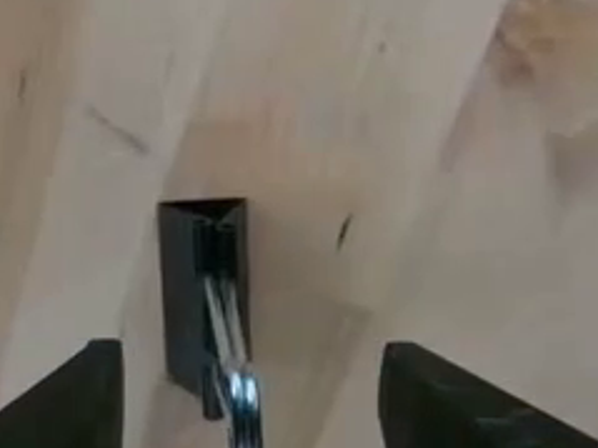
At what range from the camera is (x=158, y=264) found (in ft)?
0.426

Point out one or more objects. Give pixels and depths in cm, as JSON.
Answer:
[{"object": "small black binder clip", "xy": [206, 309], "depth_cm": 12.2}]

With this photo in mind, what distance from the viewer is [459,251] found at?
14.0 centimetres

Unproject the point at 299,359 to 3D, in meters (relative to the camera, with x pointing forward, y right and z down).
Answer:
(0.140, 0.000, 0.023)

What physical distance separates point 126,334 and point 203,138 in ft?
0.115

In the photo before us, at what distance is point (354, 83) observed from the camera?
0.128 m

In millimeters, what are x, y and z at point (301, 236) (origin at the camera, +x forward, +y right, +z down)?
(134, 0, 2)

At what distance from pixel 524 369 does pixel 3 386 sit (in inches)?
3.58

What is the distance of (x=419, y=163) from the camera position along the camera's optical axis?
13.4 centimetres

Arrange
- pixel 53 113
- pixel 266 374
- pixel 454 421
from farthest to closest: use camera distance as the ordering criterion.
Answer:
1. pixel 266 374
2. pixel 53 113
3. pixel 454 421

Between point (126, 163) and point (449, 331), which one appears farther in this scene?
point (449, 331)

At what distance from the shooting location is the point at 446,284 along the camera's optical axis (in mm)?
142

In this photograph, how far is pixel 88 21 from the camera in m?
0.117

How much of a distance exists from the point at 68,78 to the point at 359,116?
0.045 metres

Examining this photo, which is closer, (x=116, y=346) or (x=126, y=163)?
(x=116, y=346)

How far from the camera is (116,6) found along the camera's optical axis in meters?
0.117

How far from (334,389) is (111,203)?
0.051m

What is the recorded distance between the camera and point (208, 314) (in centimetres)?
12.2
